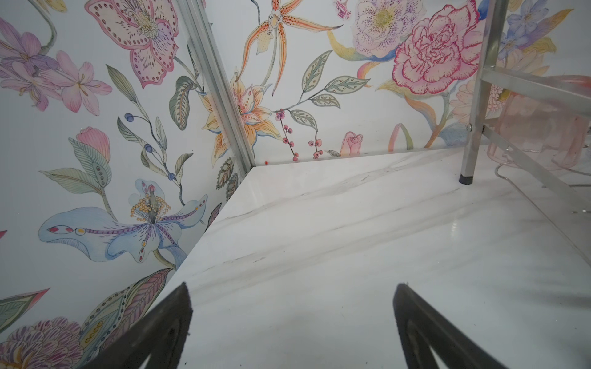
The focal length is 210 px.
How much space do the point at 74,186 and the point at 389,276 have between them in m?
0.376

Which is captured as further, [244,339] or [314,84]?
[314,84]

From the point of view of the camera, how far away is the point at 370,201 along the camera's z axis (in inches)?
12.91

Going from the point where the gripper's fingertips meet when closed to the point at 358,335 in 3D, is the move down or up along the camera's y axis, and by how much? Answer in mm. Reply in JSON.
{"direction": "down", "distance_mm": 81}

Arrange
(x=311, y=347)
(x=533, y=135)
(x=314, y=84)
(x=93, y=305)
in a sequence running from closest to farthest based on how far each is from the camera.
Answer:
(x=311, y=347) < (x=533, y=135) < (x=93, y=305) < (x=314, y=84)

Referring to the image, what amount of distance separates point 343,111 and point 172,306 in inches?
17.96

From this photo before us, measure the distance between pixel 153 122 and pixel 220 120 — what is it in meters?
0.175

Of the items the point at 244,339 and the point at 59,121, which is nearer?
the point at 244,339

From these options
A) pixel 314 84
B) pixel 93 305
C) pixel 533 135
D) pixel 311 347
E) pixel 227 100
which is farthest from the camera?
pixel 227 100

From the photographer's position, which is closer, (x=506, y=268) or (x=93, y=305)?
(x=506, y=268)

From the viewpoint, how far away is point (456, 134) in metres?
0.431

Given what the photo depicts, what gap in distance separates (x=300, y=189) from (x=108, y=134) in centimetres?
30.0

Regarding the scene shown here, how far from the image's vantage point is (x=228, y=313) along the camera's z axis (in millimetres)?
231

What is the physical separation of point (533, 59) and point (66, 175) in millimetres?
711

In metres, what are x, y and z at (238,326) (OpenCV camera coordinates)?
(-0.056, 0.144, 0.217)

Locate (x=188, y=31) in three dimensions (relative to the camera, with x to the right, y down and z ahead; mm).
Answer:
(-209, -280, 419)

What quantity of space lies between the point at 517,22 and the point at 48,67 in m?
0.662

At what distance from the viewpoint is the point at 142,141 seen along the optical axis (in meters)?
0.326

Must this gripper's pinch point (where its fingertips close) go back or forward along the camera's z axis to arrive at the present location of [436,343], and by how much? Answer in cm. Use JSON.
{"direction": "back", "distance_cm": 2.5}

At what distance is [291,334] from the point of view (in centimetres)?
20.1

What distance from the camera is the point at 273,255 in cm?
28.4

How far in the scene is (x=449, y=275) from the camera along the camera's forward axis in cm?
21.1

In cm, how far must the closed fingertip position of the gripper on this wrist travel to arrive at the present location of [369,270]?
17.3

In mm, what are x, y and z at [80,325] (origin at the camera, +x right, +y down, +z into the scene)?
(-249, 161, 244)

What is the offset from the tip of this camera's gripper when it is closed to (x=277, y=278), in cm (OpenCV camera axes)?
(-1.8, 6.2, 16.0)

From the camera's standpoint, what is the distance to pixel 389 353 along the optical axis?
17.2cm

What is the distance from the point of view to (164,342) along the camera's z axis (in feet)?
0.257
